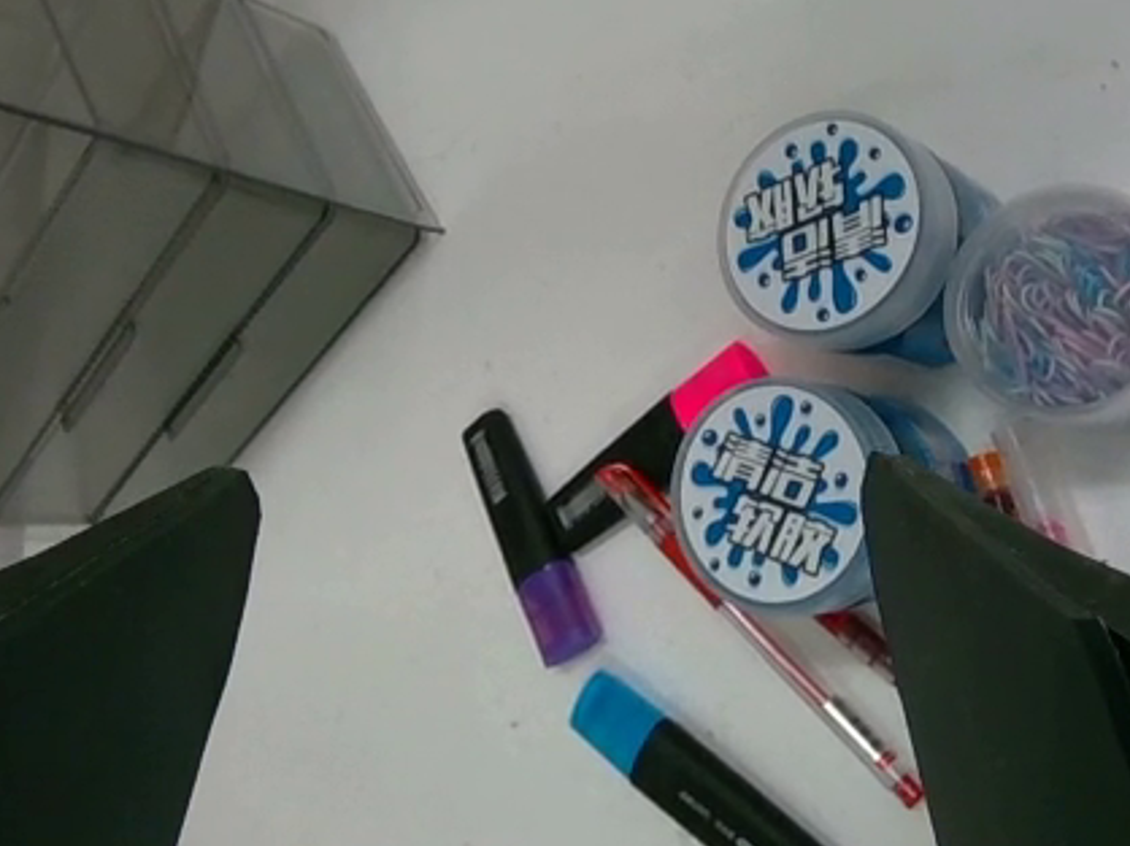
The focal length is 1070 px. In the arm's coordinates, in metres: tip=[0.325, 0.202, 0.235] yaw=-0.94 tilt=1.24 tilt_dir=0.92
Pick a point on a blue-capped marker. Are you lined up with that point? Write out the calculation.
Blue-capped marker: pixel (704, 790)
Going straight down, the gripper lands at: (1056, 554)
Gap right in the image ~ -0.117 m
Gap up in the image ~ -0.070 m
Image right, in the arm's axes = (cos(yaw), sin(yaw)) = (cos(-0.94), sin(-0.94)) = (0.590, -0.808)
Image up, in the arm's axes = (-sin(yaw), cos(yaw)) = (0.808, 0.590)
Move = gap right * image right + gap up * image up = -0.117 * (0.590, -0.808) + (-0.070) * (0.808, 0.590) = (-0.126, 0.053) m
Target = tip + move = (0.325, 0.202) + (-0.126, 0.053) = (0.199, 0.255) m
Length of the move = sqrt((-0.126)**2 + 0.053**2) = 0.137 m
Lined up (within 0.02 m)? 0.137 >= 0.02, so no
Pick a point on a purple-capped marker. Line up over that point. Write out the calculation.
Purple-capped marker: pixel (531, 539)
Going straight down, the gripper lands at: (1056, 554)
Gap right in the image ~ -0.191 m
Gap up in the image ~ 0.015 m
Image right, in the arm's axes = (cos(yaw), sin(yaw)) = (cos(-0.94), sin(-0.94)) = (0.590, -0.808)
Image up, in the arm's axes = (-sin(yaw), cos(yaw)) = (0.808, 0.590)
Move = gap right * image right + gap up * image up = -0.191 * (0.590, -0.808) + 0.015 * (0.808, 0.590) = (-0.101, 0.163) m
Target = tip + move = (0.325, 0.202) + (-0.101, 0.163) = (0.224, 0.365) m
Length of the move = sqrt((-0.101)**2 + 0.163**2) = 0.192 m
Lined up to begin with (within 0.02 m)? 0.192 >= 0.02, so no
